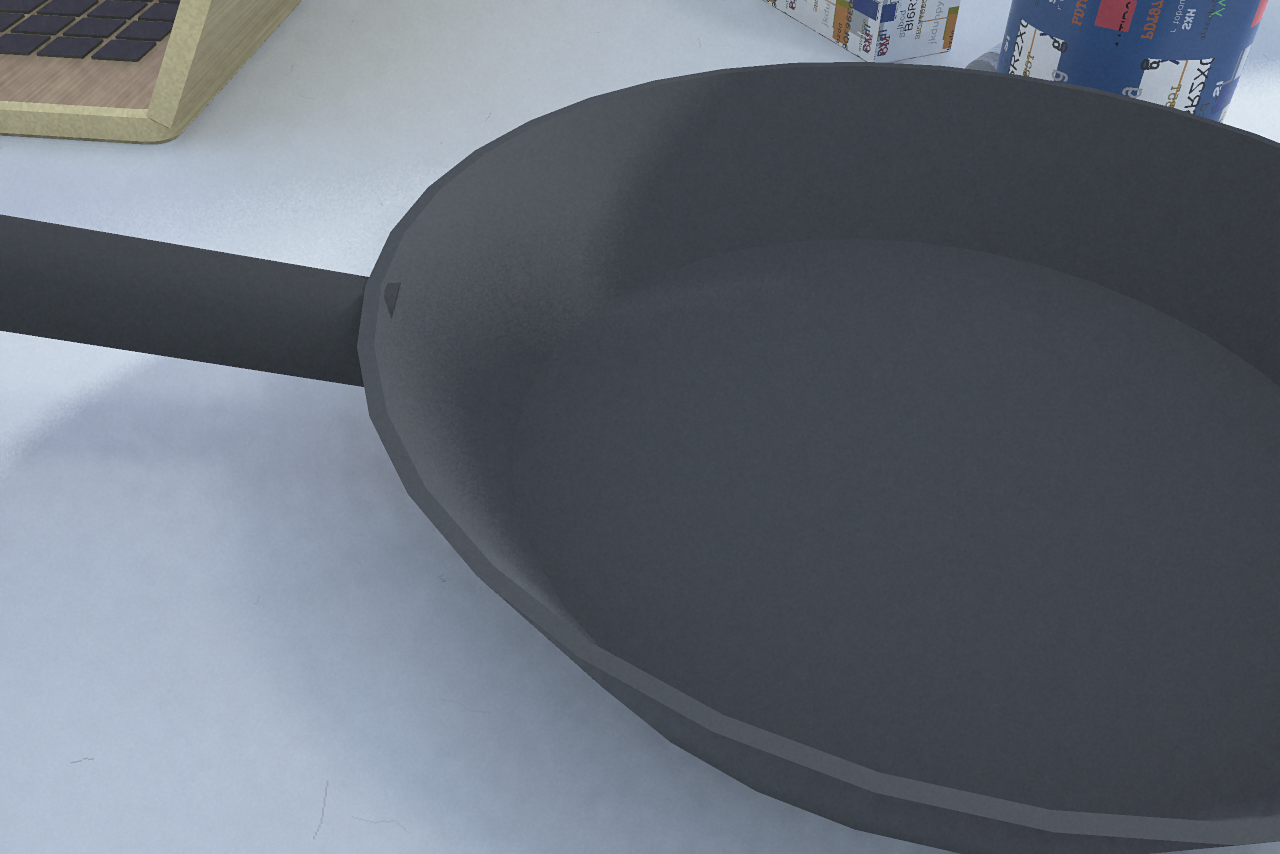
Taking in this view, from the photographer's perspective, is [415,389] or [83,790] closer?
[83,790]

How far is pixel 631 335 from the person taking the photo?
0.28 m

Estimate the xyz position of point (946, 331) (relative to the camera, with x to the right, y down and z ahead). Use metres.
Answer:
(0.078, -0.024, 0.289)

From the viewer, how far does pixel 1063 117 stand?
0.31 metres

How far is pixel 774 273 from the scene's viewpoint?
0.31 metres

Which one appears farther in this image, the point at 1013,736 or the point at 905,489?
the point at 905,489

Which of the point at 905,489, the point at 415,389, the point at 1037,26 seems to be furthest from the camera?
the point at 1037,26

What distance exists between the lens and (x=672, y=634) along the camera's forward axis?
0.685 ft

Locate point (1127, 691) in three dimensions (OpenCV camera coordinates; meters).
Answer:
(0.086, 0.047, 0.202)

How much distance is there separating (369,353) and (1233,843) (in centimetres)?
15.1

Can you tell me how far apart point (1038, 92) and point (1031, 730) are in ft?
0.62

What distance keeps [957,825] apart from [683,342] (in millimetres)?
155

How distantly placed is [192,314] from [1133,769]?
185mm

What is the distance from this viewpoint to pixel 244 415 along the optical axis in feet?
0.86

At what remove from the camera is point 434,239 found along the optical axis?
9.71 inches

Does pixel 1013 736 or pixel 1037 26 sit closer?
pixel 1013 736

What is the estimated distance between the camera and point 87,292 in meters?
0.21

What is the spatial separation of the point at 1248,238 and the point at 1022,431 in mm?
87

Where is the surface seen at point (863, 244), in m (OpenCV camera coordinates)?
(0.063, -0.052, 0.322)

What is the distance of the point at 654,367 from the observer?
273mm

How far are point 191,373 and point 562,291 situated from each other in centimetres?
9.1

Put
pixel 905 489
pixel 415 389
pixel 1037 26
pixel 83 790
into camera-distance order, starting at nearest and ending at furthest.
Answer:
pixel 83 790
pixel 415 389
pixel 905 489
pixel 1037 26

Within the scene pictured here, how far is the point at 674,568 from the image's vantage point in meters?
0.22
